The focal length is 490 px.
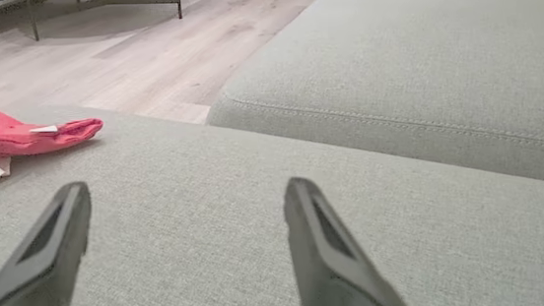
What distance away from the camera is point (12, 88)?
1658 mm

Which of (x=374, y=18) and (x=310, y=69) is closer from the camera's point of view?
(x=310, y=69)

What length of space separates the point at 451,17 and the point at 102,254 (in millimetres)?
728

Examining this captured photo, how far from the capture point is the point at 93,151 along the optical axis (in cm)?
47.2

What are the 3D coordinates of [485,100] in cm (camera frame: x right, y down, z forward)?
(24.4, -6.1, 61.8)

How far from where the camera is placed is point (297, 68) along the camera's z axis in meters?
0.714

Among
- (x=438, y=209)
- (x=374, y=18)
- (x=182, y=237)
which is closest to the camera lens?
(x=182, y=237)

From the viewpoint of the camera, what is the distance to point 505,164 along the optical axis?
58.5 centimetres

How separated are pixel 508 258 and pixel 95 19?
101.49 inches

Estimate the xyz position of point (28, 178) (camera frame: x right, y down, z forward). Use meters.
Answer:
(-0.227, 0.024, 0.422)

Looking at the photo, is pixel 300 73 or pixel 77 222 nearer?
pixel 77 222

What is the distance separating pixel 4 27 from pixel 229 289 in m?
2.732

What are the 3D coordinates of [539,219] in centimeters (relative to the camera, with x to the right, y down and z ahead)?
(18.4, 4.7, 37.5)

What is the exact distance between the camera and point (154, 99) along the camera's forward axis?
5.049ft

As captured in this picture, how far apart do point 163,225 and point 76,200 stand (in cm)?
26.6

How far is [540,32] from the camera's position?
793 mm

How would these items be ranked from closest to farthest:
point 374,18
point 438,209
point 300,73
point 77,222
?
point 77,222
point 438,209
point 300,73
point 374,18

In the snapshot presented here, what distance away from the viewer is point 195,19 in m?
2.411

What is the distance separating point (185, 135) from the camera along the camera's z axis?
0.510 metres

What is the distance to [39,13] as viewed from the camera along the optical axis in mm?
2724

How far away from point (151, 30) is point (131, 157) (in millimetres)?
1941

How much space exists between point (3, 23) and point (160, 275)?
2.810m
